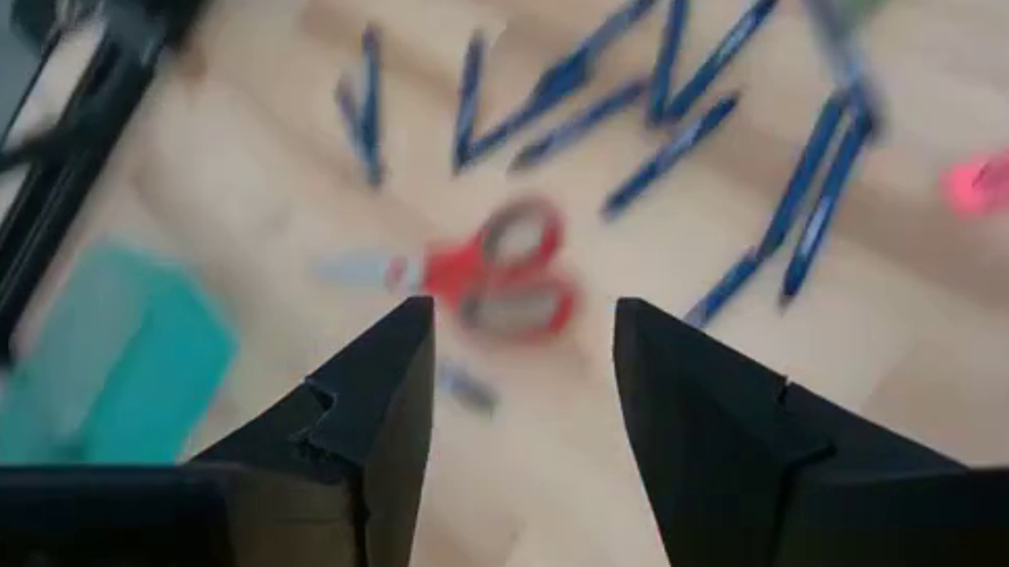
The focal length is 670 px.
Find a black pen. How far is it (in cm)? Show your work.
Location: (702, 127)
Edges: (604, 212), (740, 91)
Span in the image = √((740 - 604)² + (212 - 91)²) = 182 px
True span ≈ 9.0 cm
Distance from the camera = focal length · true span / span in the image = 670 · 9.0 / 182 = 33.1 cm
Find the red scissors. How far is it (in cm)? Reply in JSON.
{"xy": [488, 277], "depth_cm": 37.8}
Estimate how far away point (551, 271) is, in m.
0.363
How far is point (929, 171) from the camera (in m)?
0.286
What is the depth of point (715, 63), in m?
0.340
